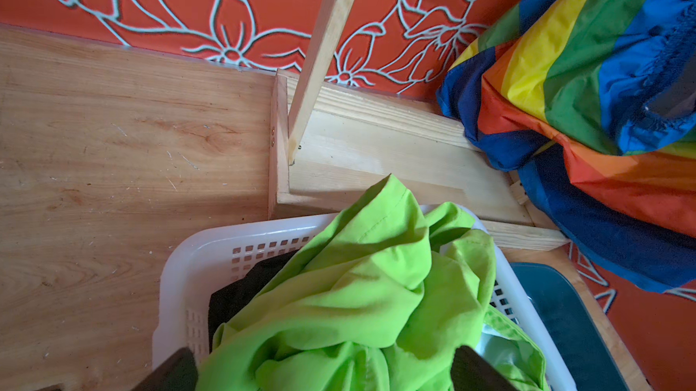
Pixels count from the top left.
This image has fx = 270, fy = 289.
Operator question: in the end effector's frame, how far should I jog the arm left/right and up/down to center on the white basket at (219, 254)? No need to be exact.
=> The gripper should go 8 cm left and 4 cm down.
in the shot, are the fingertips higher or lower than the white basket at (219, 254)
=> The fingertips are lower in the shot.
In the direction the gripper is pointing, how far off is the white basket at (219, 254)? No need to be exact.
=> 11 cm or so.
